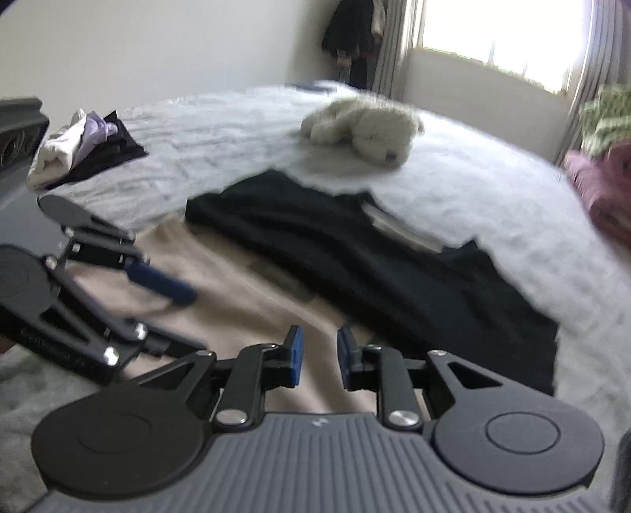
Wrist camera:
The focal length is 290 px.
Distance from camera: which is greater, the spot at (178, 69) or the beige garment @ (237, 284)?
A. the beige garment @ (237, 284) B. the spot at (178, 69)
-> B. the spot at (178, 69)
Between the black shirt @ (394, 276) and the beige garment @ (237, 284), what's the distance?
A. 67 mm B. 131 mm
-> B. 131 mm
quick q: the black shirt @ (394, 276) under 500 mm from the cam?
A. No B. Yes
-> B. Yes
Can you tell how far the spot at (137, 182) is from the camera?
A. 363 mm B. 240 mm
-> A. 363 mm
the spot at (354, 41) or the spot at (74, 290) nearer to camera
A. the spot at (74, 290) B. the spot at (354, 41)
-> A. the spot at (74, 290)
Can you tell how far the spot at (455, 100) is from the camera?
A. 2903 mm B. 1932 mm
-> B. 1932 mm
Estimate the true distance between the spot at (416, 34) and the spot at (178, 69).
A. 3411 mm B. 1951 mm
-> B. 1951 mm
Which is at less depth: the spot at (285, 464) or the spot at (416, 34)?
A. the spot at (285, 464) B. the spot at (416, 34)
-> A. the spot at (285, 464)
